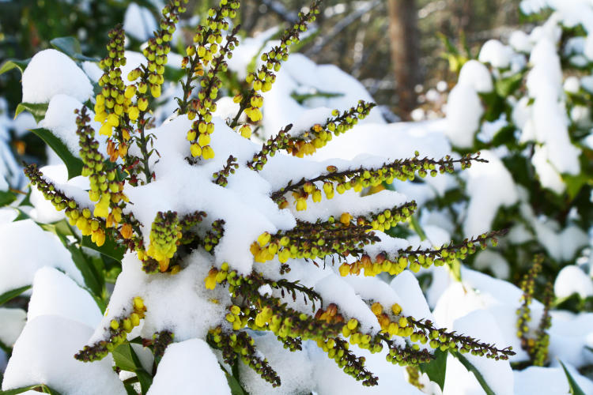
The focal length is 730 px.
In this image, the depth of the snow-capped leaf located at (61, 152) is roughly 68 cm.
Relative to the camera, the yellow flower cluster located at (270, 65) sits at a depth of 59 cm.
